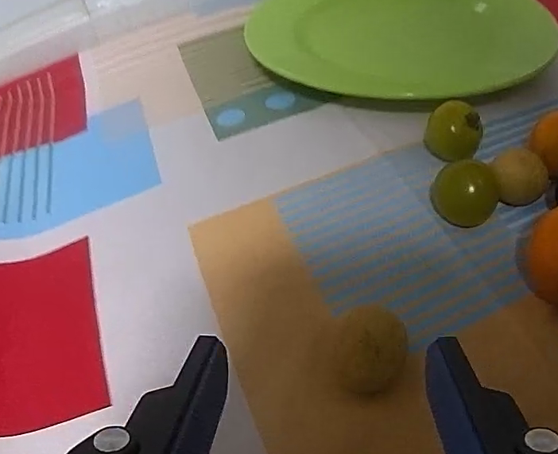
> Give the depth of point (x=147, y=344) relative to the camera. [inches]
7.3 inches.
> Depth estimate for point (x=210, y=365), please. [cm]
10.6 centimetres.
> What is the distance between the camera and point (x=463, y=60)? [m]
0.283 metres.
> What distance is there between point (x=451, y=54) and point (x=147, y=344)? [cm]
25.0 centimetres.
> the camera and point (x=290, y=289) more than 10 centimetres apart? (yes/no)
Yes.
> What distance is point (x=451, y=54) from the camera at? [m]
0.289 metres.
